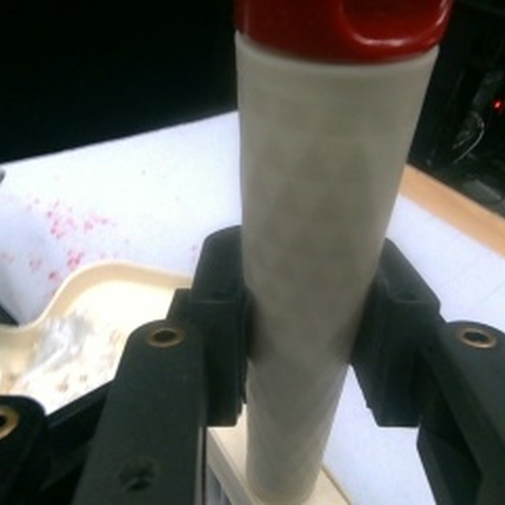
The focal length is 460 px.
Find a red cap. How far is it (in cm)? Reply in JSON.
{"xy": [329, 30], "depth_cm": 5.1}
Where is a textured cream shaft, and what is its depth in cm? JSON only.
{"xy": [329, 114], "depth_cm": 5.7}
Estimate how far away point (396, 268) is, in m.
0.085
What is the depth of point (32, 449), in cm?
5.5
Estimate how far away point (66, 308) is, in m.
0.295
